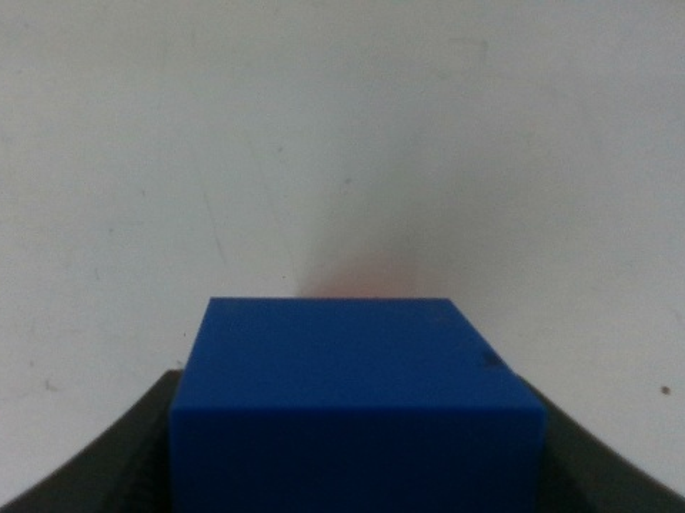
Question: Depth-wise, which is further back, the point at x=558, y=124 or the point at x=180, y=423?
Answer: point at x=558, y=124

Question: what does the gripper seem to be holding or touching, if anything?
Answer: a blue block

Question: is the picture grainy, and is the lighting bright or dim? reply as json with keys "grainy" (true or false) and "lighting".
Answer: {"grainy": true, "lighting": "dim"}

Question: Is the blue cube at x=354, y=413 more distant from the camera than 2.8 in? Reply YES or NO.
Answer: YES.

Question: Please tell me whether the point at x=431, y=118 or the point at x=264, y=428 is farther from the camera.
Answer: point at x=431, y=118

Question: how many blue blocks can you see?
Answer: there is one blue block.

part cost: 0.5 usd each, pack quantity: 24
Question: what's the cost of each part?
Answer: each part costs 0.5 usd.

